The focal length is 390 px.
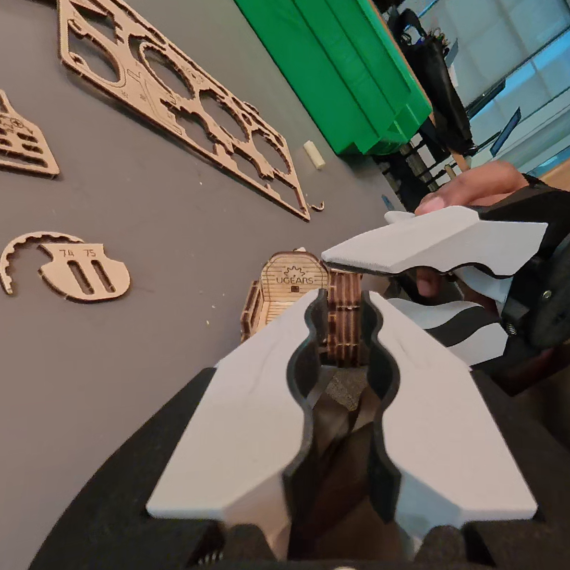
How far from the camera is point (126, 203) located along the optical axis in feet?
0.594

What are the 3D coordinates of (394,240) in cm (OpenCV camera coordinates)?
(4.4, -1.6, 14.7)

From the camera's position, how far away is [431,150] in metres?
2.450

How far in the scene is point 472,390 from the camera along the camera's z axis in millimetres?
80

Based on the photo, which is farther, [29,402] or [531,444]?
[29,402]

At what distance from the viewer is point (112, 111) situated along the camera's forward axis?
8.22 inches

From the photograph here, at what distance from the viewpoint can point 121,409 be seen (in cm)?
12.9

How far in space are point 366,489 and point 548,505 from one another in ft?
0.527

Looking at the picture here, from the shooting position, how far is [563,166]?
2.250 metres

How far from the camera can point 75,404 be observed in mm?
121

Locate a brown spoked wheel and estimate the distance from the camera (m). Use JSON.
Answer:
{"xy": [343, 330], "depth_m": 0.137}

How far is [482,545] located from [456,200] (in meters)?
0.179

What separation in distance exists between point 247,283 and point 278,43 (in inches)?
13.40

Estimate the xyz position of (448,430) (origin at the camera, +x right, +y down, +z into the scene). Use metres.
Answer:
(0.033, 0.030, 0.070)

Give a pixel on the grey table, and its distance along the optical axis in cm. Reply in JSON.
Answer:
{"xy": [114, 368], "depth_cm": 13.5}

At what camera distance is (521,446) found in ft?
0.211

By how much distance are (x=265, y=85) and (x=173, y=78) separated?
0.482 ft

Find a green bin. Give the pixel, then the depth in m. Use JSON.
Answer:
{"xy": [303, 18], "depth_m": 0.421}

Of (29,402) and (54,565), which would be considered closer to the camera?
(54,565)
